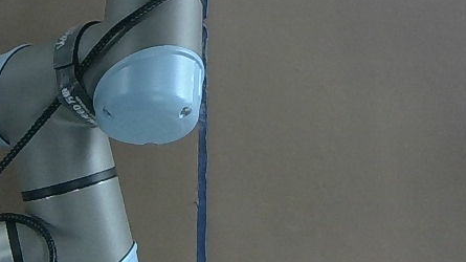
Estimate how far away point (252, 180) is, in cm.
79.5
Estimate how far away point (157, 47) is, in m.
0.51
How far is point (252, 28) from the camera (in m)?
0.86
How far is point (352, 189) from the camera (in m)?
0.79
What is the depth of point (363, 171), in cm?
79.7
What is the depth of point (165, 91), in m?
0.50
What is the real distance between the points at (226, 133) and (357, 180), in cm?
15.1
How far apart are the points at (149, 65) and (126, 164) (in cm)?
32.5
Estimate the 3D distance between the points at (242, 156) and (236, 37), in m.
0.14
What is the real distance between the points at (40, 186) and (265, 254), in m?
0.31
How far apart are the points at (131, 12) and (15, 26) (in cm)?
37.3
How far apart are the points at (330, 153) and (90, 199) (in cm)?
33.8
